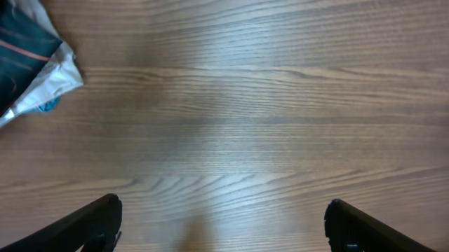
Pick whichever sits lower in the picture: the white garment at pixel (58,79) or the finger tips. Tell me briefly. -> In the picture, the finger tips appear lower than the white garment at pixel (58,79).
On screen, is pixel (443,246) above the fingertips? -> No.
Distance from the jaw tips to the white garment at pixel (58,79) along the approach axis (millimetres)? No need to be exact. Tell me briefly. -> Close to 183 mm.
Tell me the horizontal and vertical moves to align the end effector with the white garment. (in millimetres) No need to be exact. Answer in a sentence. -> You'd go 190 mm left and 7 mm up.
